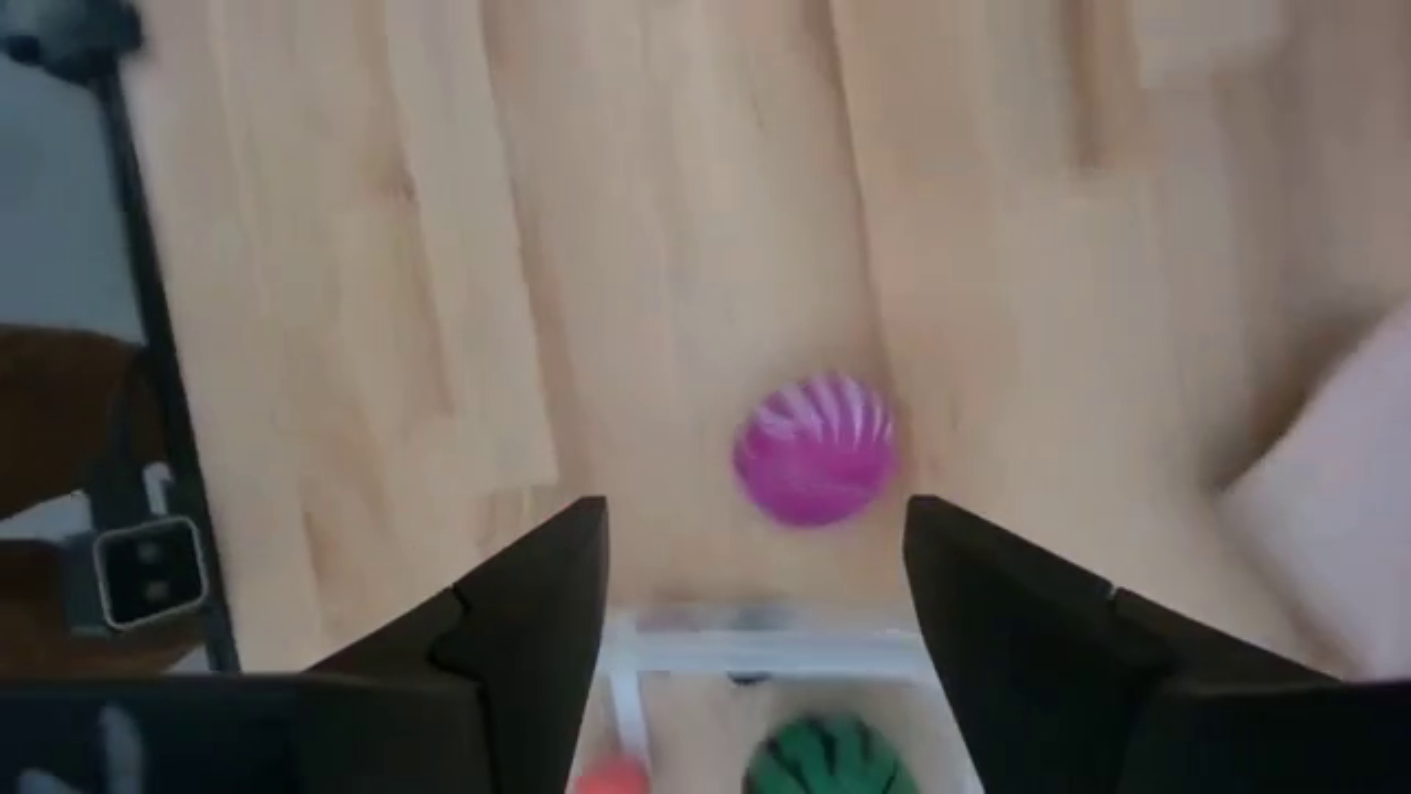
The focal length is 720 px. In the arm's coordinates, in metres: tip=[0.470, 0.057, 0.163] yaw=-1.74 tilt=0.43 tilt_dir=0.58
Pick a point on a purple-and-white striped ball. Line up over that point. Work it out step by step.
Purple-and-white striped ball: at (816, 442)
Spot straight below the gripper: (849, 445)
Error right in the image ~ -0.009 m
Error up in the image ~ 0.001 m
Image right, in the arm's axes = (cos(yaw), sin(yaw)) = (cos(-1.74), sin(-1.74)) = (-0.168, -0.986)
Image up, in the arm's axes = (-sin(yaw), cos(yaw)) = (0.986, -0.168)
Move = error right * image right + error up * image up = -0.009 * (-0.168, -0.986) + 0.001 * (0.986, -0.168) = (0.002, 0.009) m
Goal = tip + move = (0.470, 0.057) + (0.002, 0.009) = (0.472, 0.066) m
Distance to move = sqrt(0.002**2 + 0.009**2) = 0.009 m
Lined up before moving (within 0.02 m)? 0.009 < 0.02, so yes
